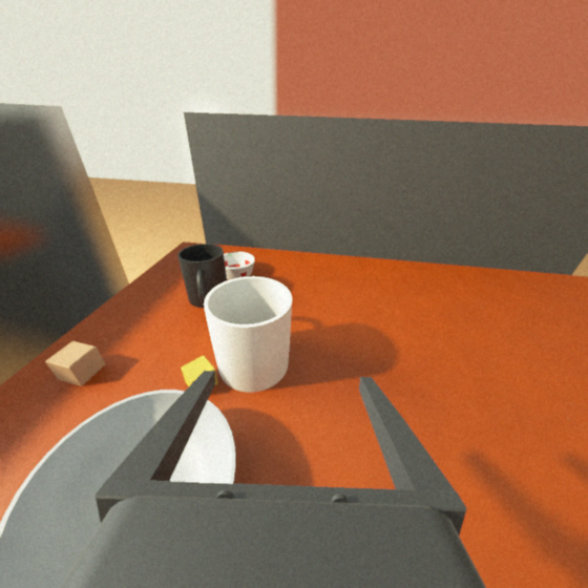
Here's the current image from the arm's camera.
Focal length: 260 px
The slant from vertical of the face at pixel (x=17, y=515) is 11 degrees.
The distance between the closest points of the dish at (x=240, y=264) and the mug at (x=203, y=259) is 2.1 cm.
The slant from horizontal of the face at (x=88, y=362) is 90 degrees.
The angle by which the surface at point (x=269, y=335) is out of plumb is 0 degrees.
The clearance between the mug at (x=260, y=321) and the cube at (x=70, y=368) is 15.1 cm.
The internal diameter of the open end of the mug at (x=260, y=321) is 9.3 cm.
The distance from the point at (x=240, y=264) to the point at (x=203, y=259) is 11.4 cm.
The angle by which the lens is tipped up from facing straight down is 56 degrees.
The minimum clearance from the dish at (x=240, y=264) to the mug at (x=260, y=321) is 13.7 cm.
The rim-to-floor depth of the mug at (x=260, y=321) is 10.6 cm.
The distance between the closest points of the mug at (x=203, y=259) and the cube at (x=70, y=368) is 14.4 cm.
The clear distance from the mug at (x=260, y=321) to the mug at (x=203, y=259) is 4.3 cm.
